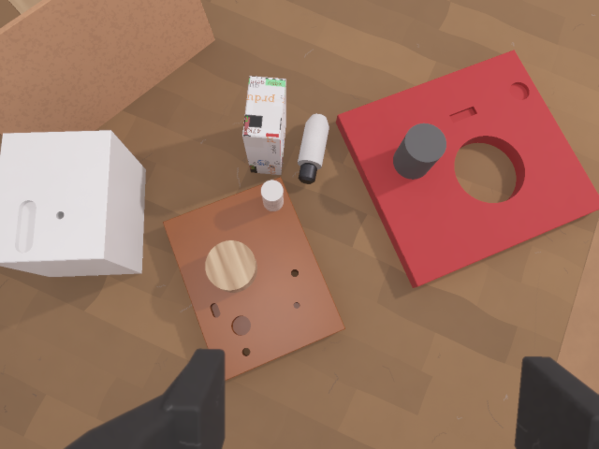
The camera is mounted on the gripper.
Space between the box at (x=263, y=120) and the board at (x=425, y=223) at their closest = 0.04 m
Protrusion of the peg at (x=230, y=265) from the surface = 0.02 m
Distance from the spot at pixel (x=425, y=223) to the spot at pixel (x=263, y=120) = 0.14 m
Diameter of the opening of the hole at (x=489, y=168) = 0.05 m
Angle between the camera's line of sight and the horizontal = 77°
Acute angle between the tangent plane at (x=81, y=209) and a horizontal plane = 0°
